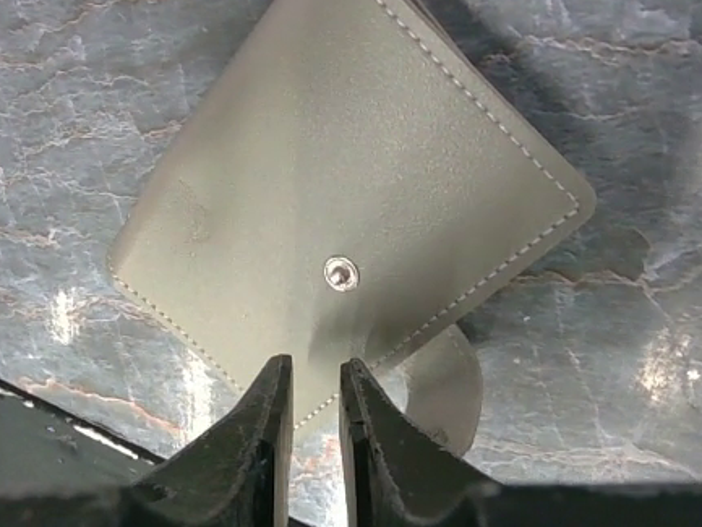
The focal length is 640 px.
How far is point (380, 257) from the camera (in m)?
0.139
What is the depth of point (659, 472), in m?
0.151
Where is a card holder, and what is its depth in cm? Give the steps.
Position in the image: (344, 200)
Endpoints: (202, 101), (486, 298)
Size in pixels = √((486 − 202)² + (298 − 101)²) = 346 px
Real size ≈ 7.7 cm
Depth = focal length × real size ÷ size in pixels = 640 × 7.7 ÷ 346 = 14.2 cm
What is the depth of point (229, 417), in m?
0.108
